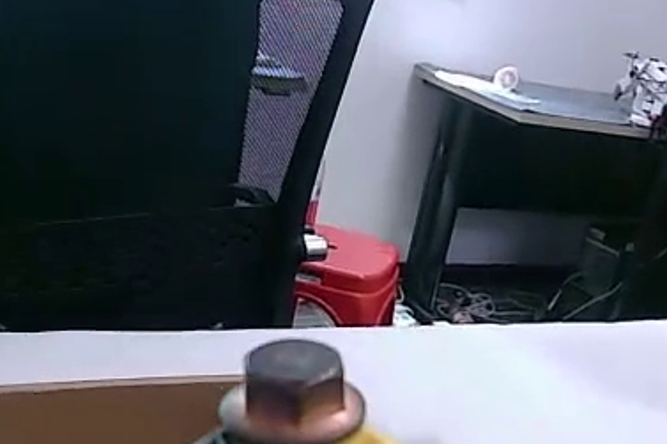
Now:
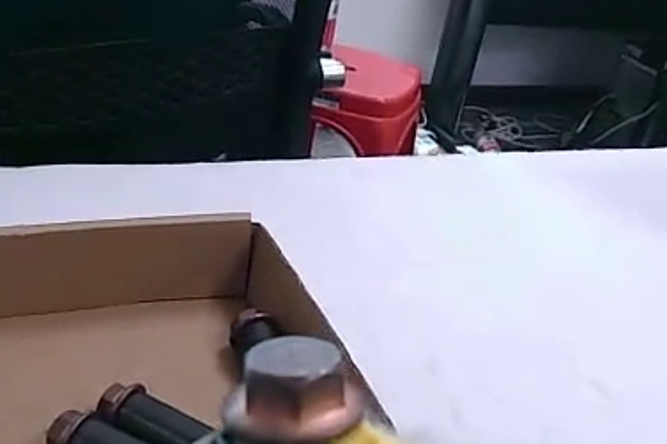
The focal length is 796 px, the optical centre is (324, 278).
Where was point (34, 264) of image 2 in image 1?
[48, 419]
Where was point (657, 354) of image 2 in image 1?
out of view
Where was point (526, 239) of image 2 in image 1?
[502, 402]
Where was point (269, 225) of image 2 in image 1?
hidden
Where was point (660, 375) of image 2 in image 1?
out of view
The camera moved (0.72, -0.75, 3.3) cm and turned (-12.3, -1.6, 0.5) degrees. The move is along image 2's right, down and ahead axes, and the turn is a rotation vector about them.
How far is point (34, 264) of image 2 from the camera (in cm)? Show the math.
In image 1: (48, 419)
Lens distortion: small
With the camera's turn undone = (48, 419) rotated by (12.3, 1.6, -0.5) degrees = (77, 248)
Shift in x = 77 − 34 = 43 px
Pixels from centre = 77 − 324 = -247 px
Depth = (focal length × move right − pixels from centre × move ahead) / shift = (796 × 0.72 − (-247) × 3.3) / 43 = (573.12 − (-815.1)) / 43 = 1388.22 / 43 = 32.3 cm
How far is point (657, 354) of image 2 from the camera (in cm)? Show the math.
In image 1: out of view, so can't triangulate
Estimated depth ≈ 37.0 cm
